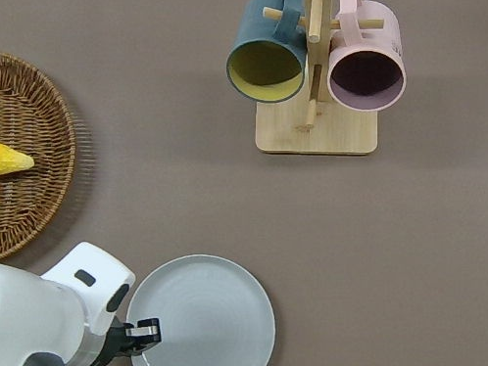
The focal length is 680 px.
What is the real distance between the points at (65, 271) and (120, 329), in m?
0.095
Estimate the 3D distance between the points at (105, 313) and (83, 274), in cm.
4.3
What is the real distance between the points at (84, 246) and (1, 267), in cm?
13.3
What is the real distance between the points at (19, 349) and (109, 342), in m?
0.163
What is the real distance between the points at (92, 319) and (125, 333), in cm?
9.7
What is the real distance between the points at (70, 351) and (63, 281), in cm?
7.4
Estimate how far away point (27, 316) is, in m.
0.532
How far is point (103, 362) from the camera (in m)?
0.698
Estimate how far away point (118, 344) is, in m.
0.709
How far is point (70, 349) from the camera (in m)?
0.606
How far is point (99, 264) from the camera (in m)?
0.656
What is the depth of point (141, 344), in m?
0.777
